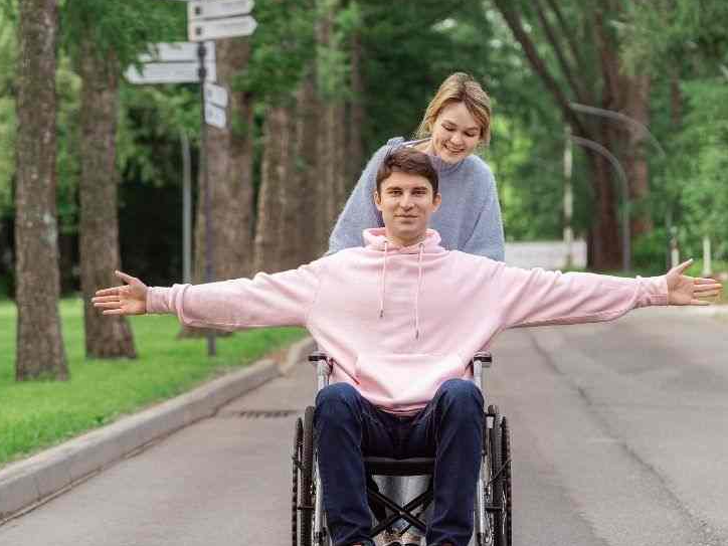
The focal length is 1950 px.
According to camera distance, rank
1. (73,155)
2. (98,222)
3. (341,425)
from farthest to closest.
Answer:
(73,155) → (98,222) → (341,425)

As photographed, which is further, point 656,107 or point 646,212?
point 656,107

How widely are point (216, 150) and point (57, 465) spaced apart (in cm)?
1531

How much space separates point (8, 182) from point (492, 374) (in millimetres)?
20871

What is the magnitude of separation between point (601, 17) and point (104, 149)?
40.5m

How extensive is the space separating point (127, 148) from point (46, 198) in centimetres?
2882

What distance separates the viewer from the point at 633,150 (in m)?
61.9

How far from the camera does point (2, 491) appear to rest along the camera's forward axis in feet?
32.2

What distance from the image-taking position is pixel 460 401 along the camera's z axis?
630cm

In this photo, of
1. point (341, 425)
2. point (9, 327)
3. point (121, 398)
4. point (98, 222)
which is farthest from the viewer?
point (9, 327)

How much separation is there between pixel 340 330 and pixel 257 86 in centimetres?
2256

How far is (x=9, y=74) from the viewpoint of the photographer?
39308mm

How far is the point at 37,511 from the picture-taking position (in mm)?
9970

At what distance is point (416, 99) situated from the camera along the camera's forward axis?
5679 centimetres

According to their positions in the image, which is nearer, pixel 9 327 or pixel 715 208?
pixel 9 327

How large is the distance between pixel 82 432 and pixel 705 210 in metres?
41.4

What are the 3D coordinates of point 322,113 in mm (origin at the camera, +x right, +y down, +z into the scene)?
(-943, -3618, 44197)

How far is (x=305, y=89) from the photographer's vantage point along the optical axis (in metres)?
40.2

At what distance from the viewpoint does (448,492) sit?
632 cm

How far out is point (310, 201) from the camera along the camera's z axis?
43941 millimetres

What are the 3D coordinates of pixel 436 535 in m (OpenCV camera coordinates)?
(0.24, 0.86, 6.32)

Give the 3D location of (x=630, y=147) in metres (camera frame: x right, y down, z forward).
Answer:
(8.51, -4.01, 61.93)
